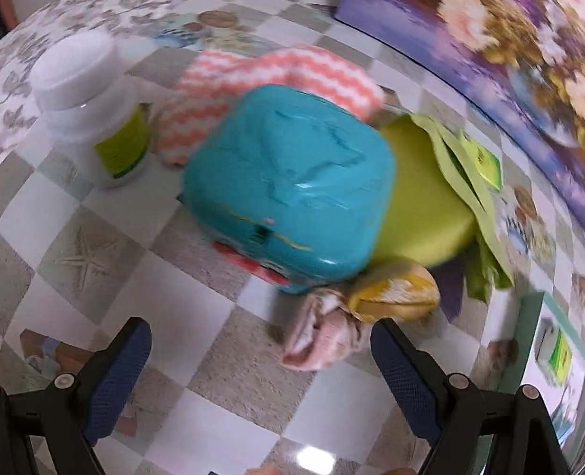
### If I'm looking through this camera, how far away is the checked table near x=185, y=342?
About 6.3 in

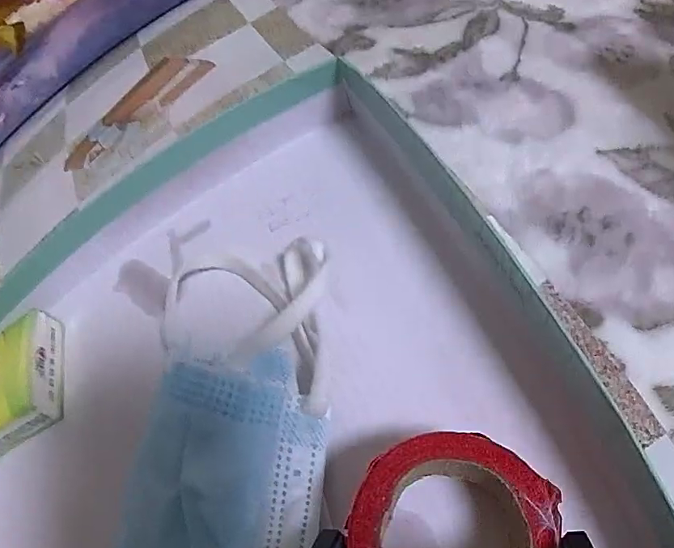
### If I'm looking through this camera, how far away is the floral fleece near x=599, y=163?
About 6.8 in

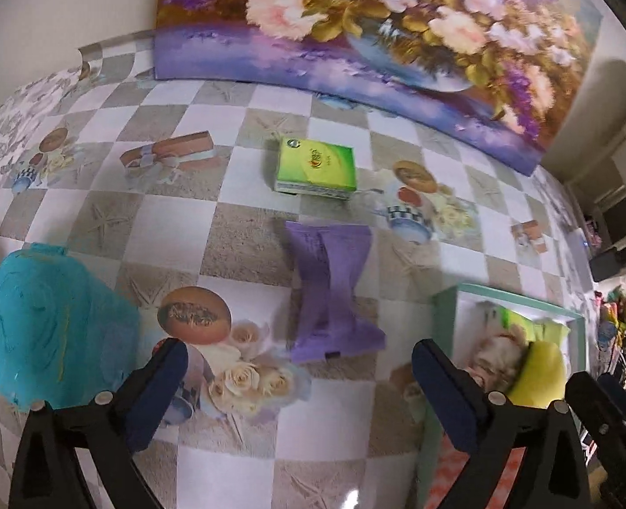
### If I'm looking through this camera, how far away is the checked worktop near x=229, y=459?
About 5.3 in

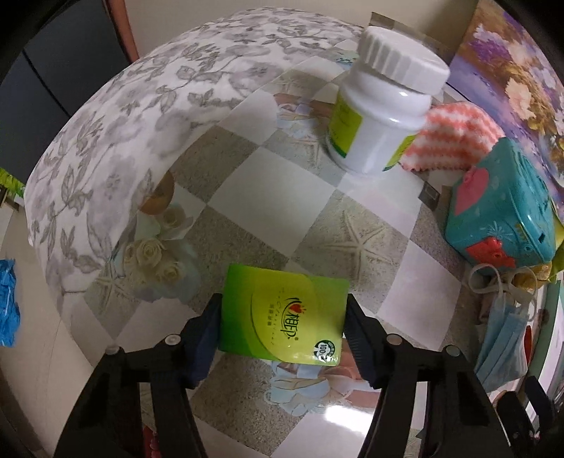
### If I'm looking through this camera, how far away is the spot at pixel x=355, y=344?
About 3.5 in

